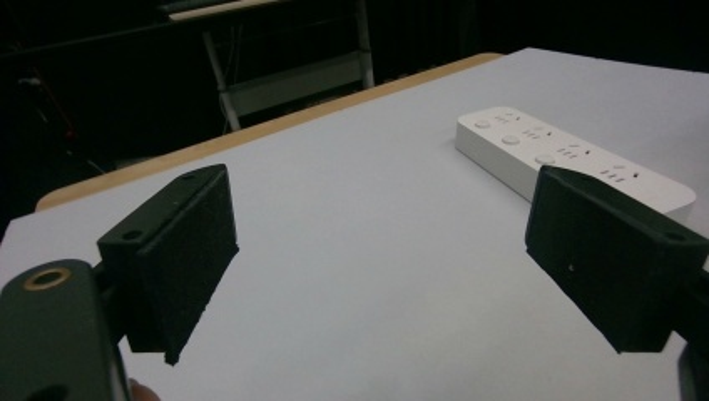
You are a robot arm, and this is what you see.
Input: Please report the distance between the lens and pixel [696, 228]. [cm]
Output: 26 centimeters.
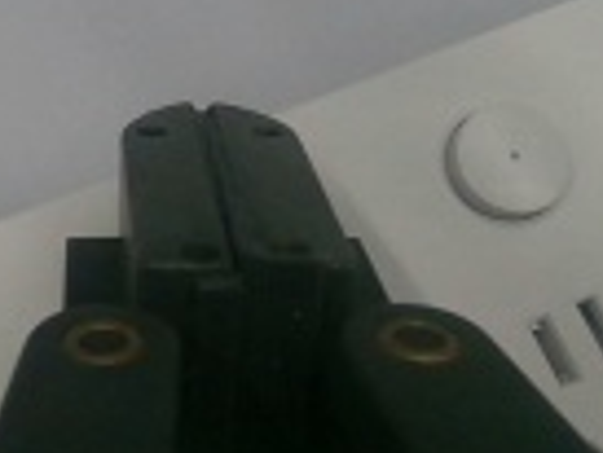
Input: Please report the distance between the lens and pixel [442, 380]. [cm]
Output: 7 centimeters.
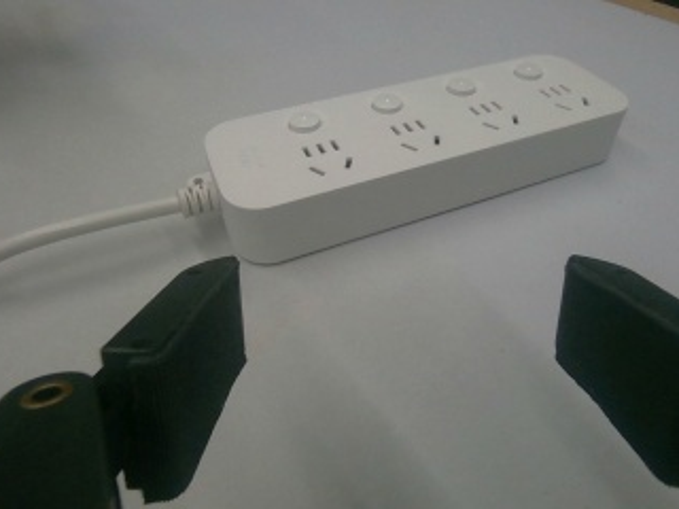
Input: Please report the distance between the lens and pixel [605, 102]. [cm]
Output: 22 centimeters.
